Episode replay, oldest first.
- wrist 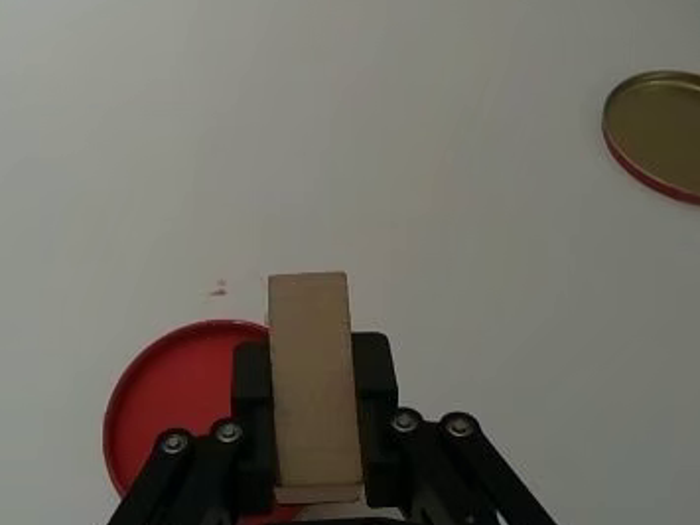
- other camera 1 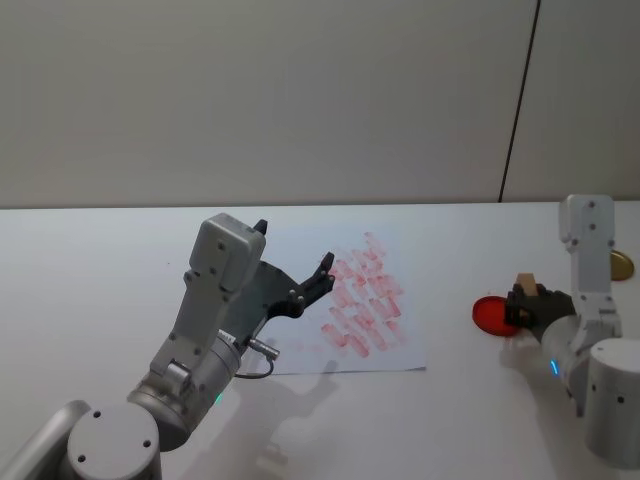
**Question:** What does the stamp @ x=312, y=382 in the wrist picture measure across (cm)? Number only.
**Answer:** 1.7

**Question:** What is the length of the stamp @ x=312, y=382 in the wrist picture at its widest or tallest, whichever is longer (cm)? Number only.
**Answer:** 4.7

